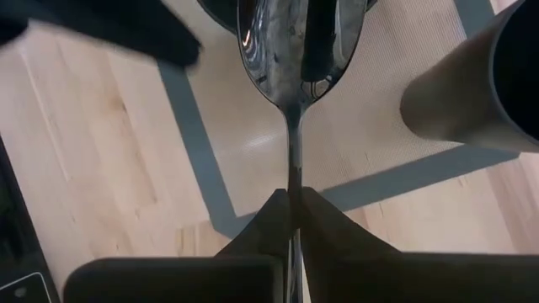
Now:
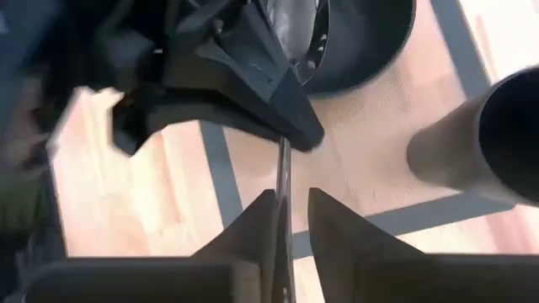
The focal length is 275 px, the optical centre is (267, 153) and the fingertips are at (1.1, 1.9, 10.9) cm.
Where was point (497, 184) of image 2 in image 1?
[511, 129]
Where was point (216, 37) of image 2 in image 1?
out of view
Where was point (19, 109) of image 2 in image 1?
out of view
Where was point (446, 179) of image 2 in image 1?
[446, 131]
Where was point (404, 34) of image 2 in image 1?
out of view
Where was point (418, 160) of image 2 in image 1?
[414, 113]
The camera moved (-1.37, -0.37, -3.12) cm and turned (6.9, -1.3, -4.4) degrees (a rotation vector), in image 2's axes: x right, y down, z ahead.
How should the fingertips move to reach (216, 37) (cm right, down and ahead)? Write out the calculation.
In image 1: out of view, so can't triangulate
Depth by eye ≈ 10.1 cm
Right of the camera = (x - centre x) * depth / focal length = (216 - 267) * 10.1 / 275 = -1.9 cm
Down from the camera = (y - centre y) * depth / focal length = (37 - 153) * 10.1 / 275 = -4.3 cm
Offset = (right, down, depth) - fingertips = (-1.9, -4.3, 10.1) - (1.1, 1.9, 10.9) = (-3.0, -6.2, -0.8) cm
Would closing now pinch that exact spot? no
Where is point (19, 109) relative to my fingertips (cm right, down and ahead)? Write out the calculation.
In image 1: out of view, so can't triangulate
Depth by eye ≈ 8.9 cm
Right of the camera = (x - centre x) * depth / focal length = (19 - 267) * 8.9 / 275 = -8.0 cm
Down from the camera = (y - centre y) * depth / focal length = (109 - 153) * 8.9 / 275 = -1.4 cm
Offset = (right, down, depth) - fingertips = (-8.0, -1.4, 8.9) - (1.1, 1.9, 10.9) = (-9.1, -3.3, -2.0) cm
Would closing now pinch that exact spot? no
